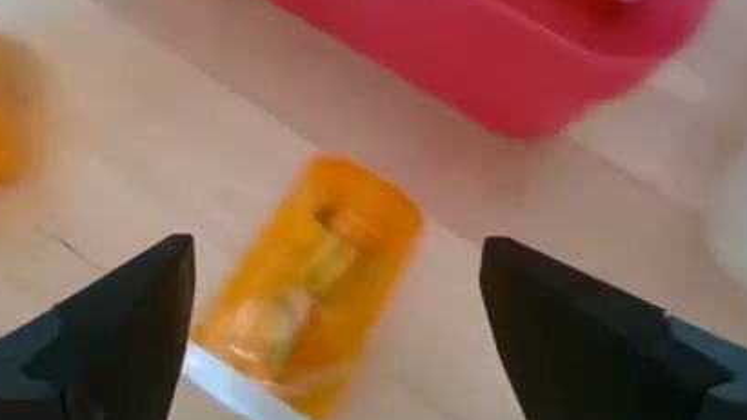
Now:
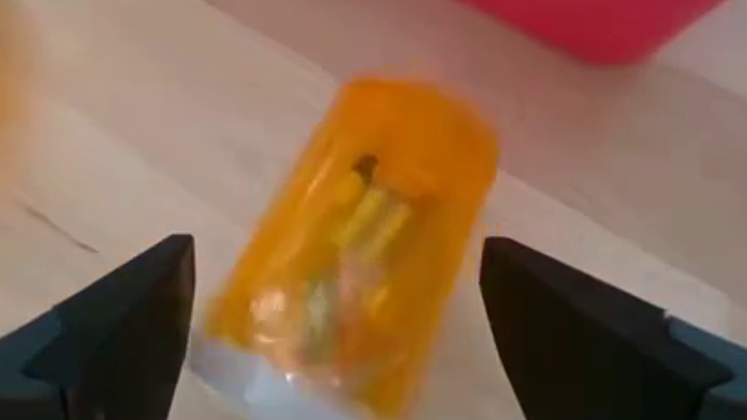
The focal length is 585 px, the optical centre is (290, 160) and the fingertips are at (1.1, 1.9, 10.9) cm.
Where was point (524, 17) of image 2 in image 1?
[456, 100]
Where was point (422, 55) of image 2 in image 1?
[380, 124]
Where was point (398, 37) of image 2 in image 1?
[360, 109]
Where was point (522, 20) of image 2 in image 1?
[455, 102]
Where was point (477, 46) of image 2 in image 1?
[421, 119]
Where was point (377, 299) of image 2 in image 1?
[329, 321]
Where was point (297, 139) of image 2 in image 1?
[273, 188]
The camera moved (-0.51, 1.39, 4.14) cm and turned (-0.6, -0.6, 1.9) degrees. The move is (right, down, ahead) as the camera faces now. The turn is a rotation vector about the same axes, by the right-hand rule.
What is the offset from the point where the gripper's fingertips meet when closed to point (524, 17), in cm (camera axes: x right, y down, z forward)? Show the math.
Match in image 1: (456, 100)
Lens distortion: small
Corrected for the turn = (456, 100) rotated by (0.6, 0.6, -1.9) degrees = (461, 88)
Parallax in y = 88 - 17 = 71 px
Pixels from centre = 88 - 160 = -72 px
Depth = (focal length · move down - pixels from centre · move ahead) / parallax = (585 · 1.39 - (-72) · 4.14) / 71 = (813.15 - (-298.08)) / 71 = 1111.23 / 71 = 15.7 cm
Right of the camera = (x - centre x) · depth / focal length = (524 - 290) · 15.7 / 585 = 6.3 cm
Down from the camera = (y - centre y) · depth / focal length = (17 - 160) · 15.7 / 585 = -3.8 cm
From the fingertips = (right, down, depth) - fingertips = (6.3, -3.8, 15.7) - (1.1, 1.9, 10.9) = (5.2, -5.7, 4.8) cm
Between the fingers? no
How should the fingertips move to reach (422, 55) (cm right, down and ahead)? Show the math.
Match in image 1: (380, 124)
Lens distortion: small
Corrected for the turn = (380, 124) rotated by (0.6, 0.6, -1.9) degrees = (385, 115)
Parallax in y = 115 - 55 = 60 px
Pixels from centre = 115 - 160 = -45 px
Depth = (focal length · move down - pixels from centre · move ahead) / parallax = (585 · 1.39 - (-45) · 4.14) / 60 = (813.15 - (-186.3)) / 60 = 999.45 / 60 = 16.7 cm
Right of the camera = (x - centre x) · depth / focal length = (422 - 290) · 16.7 / 585 = 3.8 cm
Down from the camera = (y - centre y) · depth / focal length = (55 - 160) · 16.7 / 585 = -3.0 cm
From the fingertips = (right, down, depth) - fingertips = (3.8, -3.0, 16.7) - (1.1, 1.9, 10.9) = (2.7, -4.9, 5.8) cm
Between the fingers? no
